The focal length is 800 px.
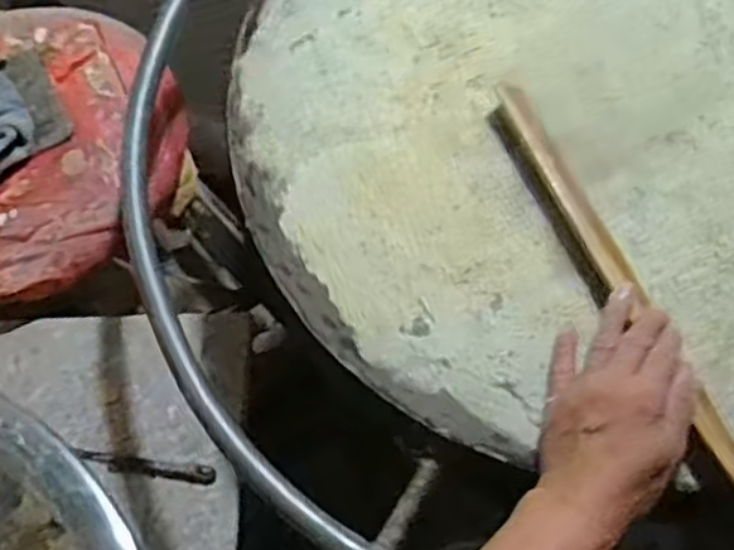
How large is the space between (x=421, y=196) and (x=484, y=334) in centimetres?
11.8

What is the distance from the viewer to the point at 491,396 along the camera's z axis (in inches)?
20.81

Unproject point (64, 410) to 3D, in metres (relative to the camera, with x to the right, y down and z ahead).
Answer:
(-0.276, 0.128, 0.804)

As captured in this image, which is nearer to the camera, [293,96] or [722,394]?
[722,394]

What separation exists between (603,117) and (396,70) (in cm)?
16.8

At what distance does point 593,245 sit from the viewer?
53.5 cm

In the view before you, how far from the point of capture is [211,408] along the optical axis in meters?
0.585

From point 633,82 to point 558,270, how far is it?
17.2 centimetres

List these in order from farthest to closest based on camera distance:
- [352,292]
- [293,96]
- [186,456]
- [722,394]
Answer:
[186,456]
[293,96]
[352,292]
[722,394]

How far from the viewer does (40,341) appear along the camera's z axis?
834 mm

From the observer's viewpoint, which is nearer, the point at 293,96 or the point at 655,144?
the point at 655,144

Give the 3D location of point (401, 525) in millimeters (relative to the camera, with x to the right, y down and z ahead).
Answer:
(26, 166, 532)

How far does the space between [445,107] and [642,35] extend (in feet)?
0.565

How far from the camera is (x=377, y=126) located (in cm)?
62.4

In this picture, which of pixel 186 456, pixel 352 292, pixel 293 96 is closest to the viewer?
pixel 352 292

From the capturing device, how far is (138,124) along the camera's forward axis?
2.286 ft

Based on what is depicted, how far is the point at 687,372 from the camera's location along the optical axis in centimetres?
47.8

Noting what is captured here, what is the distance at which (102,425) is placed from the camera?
0.793 m

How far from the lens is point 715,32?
0.612m

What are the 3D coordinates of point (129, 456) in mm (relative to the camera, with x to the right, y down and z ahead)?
(-211, 166, 776)

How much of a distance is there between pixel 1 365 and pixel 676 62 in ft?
2.231

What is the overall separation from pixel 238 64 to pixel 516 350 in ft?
1.076

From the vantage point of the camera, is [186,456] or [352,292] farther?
[186,456]
